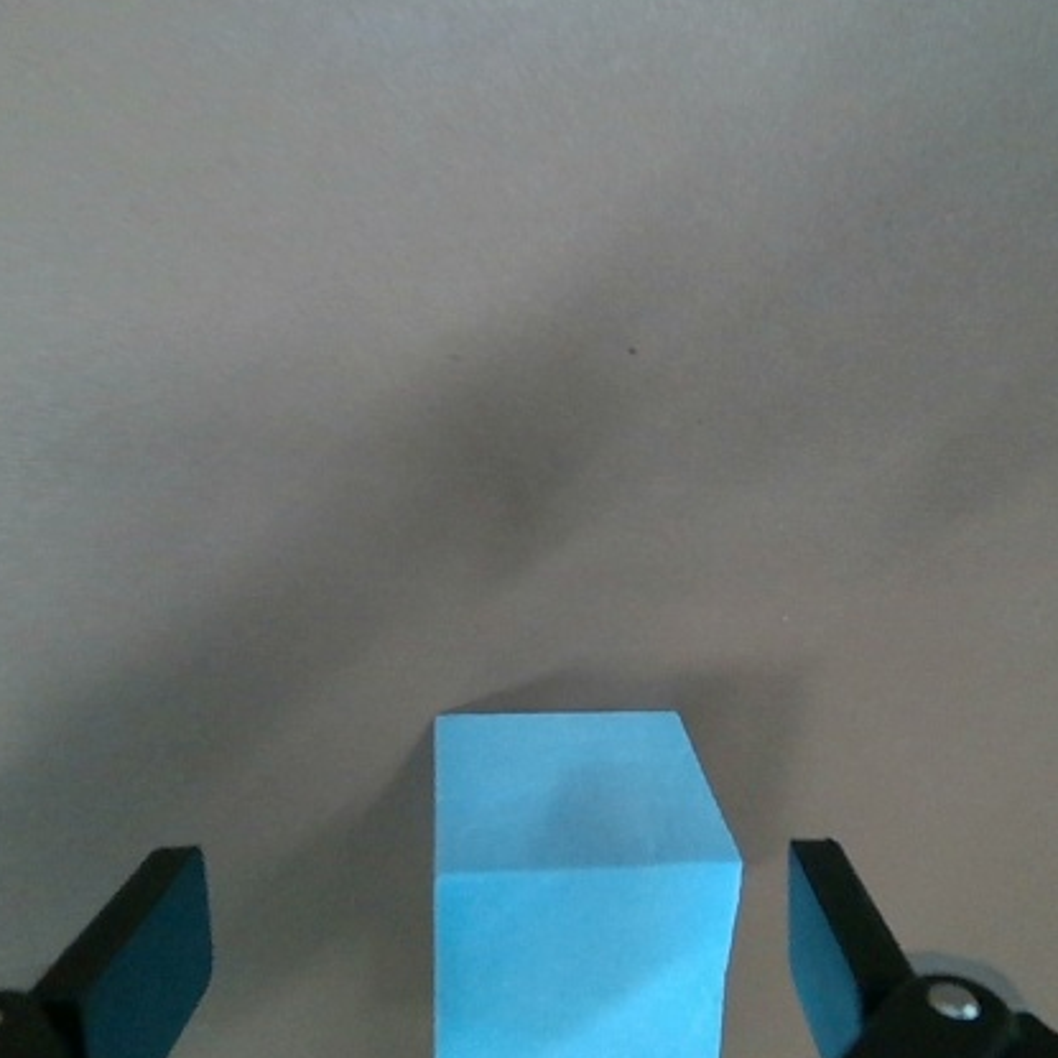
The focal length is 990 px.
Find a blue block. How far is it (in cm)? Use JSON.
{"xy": [585, 847], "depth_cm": 18.8}
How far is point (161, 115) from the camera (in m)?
0.195
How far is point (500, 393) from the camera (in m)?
0.220
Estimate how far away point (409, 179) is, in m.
0.204
